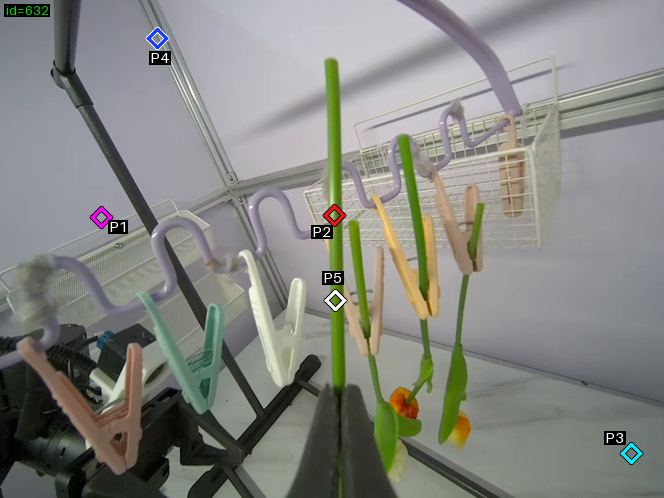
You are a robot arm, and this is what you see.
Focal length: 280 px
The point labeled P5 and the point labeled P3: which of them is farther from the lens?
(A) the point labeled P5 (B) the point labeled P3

B

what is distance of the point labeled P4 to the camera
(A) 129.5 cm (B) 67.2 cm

B

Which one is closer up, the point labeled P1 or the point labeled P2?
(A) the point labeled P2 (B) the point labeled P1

A

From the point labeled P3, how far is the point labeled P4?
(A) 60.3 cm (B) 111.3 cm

B

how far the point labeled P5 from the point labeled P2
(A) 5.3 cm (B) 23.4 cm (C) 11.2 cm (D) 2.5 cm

D

